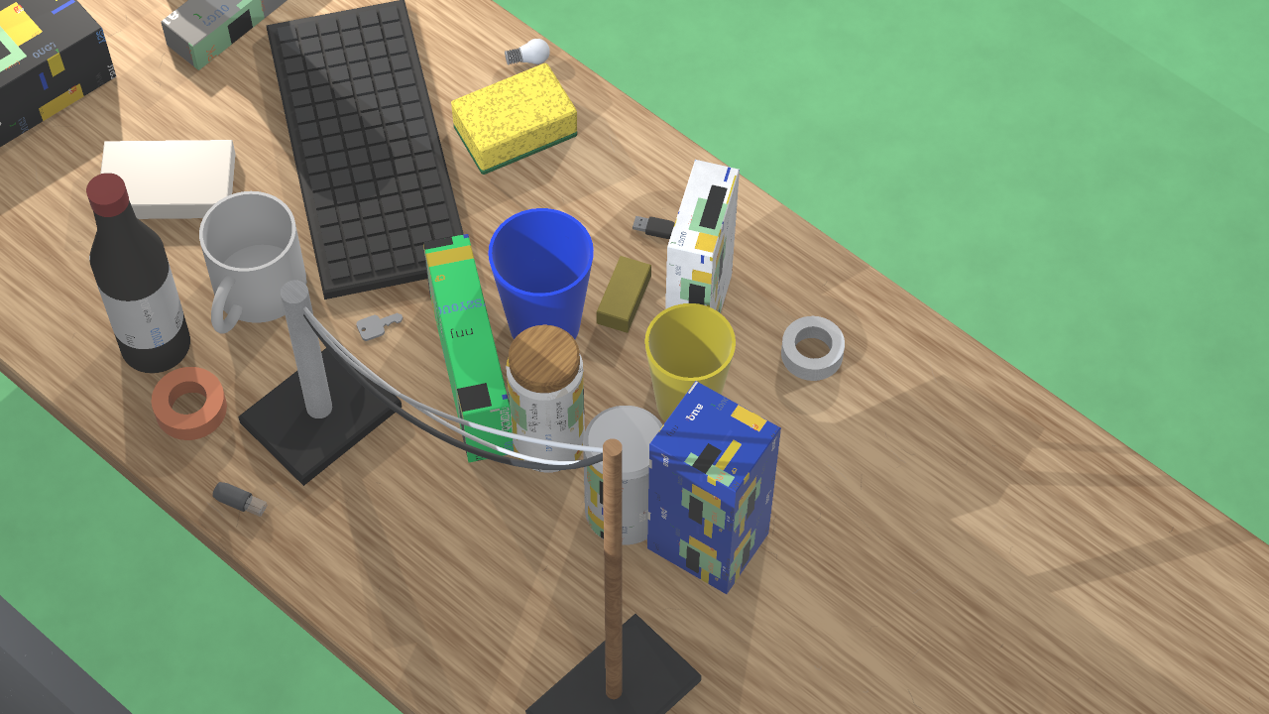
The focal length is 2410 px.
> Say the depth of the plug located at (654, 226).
The plug located at (654, 226) sits about 211 cm away.
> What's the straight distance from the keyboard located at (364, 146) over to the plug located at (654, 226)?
roughly 27 cm
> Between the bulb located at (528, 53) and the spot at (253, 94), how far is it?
About 25 cm.
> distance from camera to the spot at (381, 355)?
About 206 cm from the camera.
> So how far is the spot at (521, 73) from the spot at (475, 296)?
I get 27 cm.
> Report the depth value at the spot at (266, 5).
Estimated at 223 cm.
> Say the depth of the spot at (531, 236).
It's about 202 cm away.
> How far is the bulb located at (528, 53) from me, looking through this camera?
Somewhere near 220 cm.
